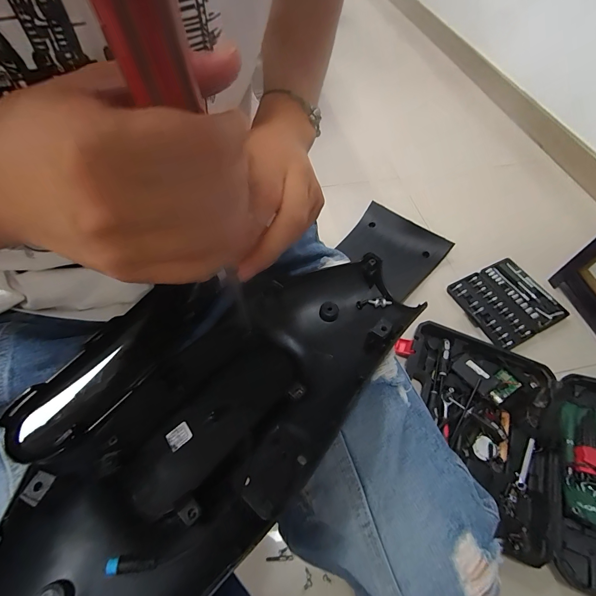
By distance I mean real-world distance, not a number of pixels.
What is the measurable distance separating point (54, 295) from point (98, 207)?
217mm

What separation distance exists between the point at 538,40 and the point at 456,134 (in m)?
0.511

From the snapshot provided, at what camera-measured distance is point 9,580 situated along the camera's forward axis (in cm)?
18.7

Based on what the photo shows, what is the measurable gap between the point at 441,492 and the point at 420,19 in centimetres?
271.5

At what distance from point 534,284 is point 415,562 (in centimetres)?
99.3

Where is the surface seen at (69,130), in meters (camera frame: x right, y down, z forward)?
(-0.076, -0.056, 0.109)

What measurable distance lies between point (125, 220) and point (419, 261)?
3.320ft

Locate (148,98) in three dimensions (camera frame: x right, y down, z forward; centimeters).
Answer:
(-5.4, -7.2, 11.9)

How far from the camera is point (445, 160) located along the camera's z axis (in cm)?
185.0

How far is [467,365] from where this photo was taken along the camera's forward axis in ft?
2.609

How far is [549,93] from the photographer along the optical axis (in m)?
1.302

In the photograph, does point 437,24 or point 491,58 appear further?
point 437,24

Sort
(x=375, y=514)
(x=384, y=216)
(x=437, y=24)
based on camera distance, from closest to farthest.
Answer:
(x=375, y=514)
(x=384, y=216)
(x=437, y=24)

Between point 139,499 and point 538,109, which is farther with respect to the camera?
point 538,109

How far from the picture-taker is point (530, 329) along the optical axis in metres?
0.888

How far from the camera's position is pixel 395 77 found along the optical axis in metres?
2.047

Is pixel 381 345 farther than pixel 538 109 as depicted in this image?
No

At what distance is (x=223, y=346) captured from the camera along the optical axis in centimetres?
29.3

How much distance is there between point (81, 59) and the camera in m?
0.159

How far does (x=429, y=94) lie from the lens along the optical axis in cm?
192.7

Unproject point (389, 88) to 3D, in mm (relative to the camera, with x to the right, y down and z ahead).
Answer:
(575, -1313, 2057)

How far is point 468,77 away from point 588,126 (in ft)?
2.816

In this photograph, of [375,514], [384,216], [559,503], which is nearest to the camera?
[375,514]
